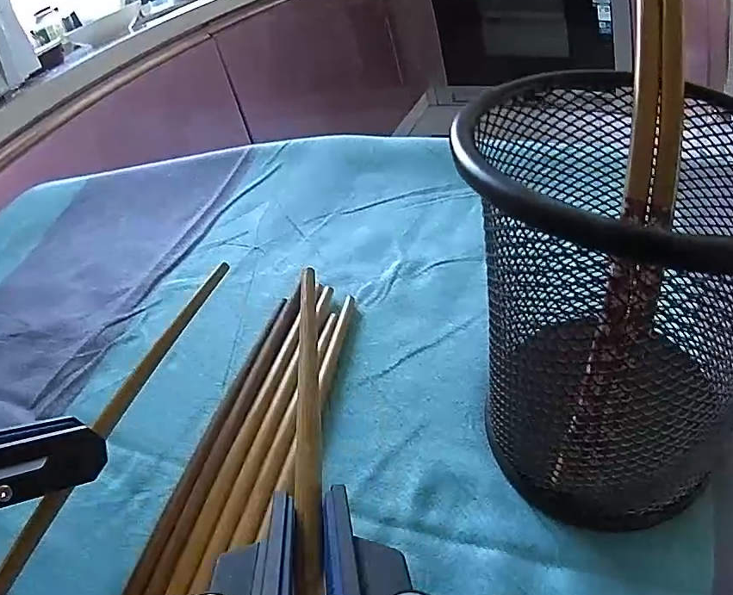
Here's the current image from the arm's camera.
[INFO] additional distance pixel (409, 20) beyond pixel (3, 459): 197.2 centimeters
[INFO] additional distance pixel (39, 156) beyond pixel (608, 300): 52.5 centimeters
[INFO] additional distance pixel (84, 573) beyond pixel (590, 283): 4.3 centimeters
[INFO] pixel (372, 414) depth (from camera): 16.8 centimeters
